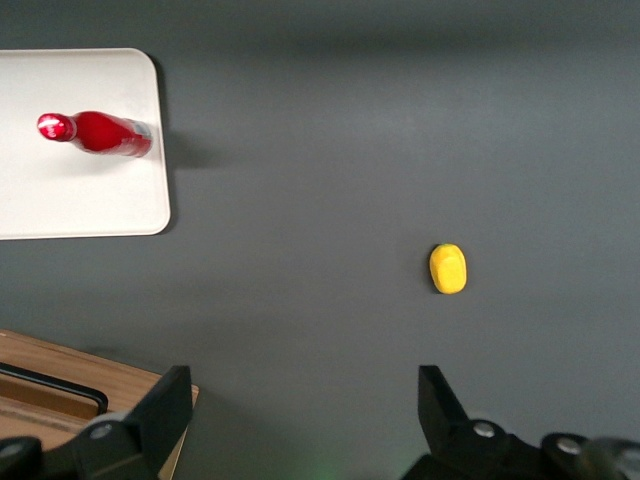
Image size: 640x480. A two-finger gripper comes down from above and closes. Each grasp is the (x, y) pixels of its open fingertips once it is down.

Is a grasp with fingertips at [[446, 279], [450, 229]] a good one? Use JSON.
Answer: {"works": false, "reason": "finger_hits_object"}

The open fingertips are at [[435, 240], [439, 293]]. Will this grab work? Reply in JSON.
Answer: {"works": true}

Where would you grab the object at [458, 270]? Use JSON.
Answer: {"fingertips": [[421, 267], [466, 255]]}

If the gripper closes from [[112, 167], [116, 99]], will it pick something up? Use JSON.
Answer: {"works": false, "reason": "misses"}

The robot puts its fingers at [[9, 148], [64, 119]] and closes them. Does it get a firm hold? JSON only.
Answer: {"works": false, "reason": "finger_hits_object"}

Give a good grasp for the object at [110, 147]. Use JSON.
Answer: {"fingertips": [[72, 157], [73, 101]]}

